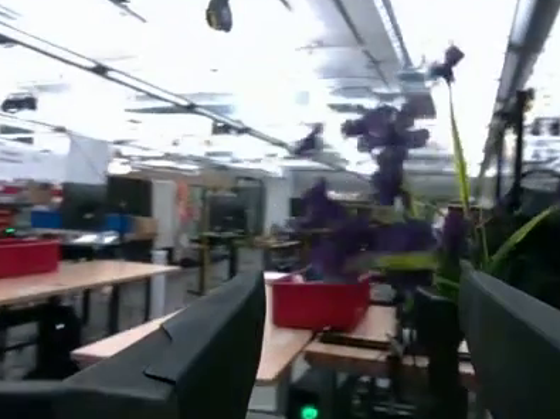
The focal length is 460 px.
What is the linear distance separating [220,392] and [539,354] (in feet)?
0.17

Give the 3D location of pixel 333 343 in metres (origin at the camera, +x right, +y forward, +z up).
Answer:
(0.225, 1.878, -0.553)

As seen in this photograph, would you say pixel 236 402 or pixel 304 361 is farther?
pixel 304 361

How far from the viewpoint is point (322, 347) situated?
6.028 feet

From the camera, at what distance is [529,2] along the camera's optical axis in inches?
75.73

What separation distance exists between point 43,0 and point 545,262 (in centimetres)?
352.1

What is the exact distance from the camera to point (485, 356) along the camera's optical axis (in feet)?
0.29

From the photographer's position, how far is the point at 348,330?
6.725 ft

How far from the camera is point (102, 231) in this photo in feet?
15.20

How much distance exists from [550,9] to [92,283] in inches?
117.12

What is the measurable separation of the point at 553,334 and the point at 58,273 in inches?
141.32

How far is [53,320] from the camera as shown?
3.27m

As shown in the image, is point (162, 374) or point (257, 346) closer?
point (162, 374)

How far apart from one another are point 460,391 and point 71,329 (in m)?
3.15

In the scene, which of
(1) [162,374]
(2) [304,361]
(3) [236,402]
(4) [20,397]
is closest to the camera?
(4) [20,397]

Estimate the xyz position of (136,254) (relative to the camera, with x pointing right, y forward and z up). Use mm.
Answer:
(-1428, 4791, -452)

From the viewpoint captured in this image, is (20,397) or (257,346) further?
(257,346)

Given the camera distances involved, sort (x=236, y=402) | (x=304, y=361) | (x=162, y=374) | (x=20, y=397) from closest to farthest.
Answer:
(x=20, y=397) < (x=162, y=374) < (x=236, y=402) < (x=304, y=361)

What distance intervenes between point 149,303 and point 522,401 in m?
4.45

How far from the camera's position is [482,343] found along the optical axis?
0.294 ft

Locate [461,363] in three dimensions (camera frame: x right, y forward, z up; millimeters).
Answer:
(294, 714, -250)

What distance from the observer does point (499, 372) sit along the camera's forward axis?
0.08 m

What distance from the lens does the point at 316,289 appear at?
2.09m
